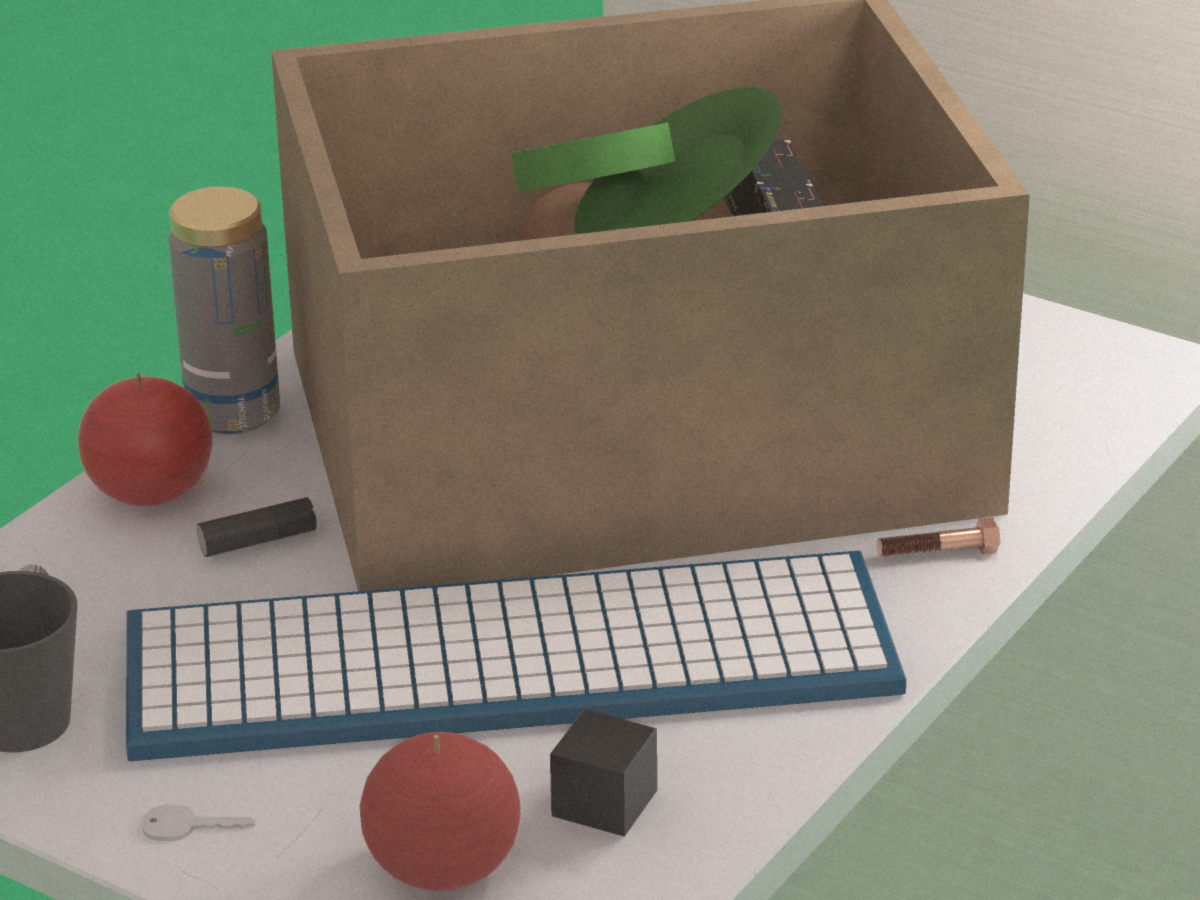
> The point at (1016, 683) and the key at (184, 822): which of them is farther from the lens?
the point at (1016, 683)
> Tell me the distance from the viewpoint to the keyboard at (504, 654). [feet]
approximately 5.8 feet
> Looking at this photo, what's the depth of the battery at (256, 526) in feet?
approximately 6.2 feet
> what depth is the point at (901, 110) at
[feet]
approximately 6.5 feet
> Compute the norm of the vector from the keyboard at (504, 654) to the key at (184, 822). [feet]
approximately 0.7 feet
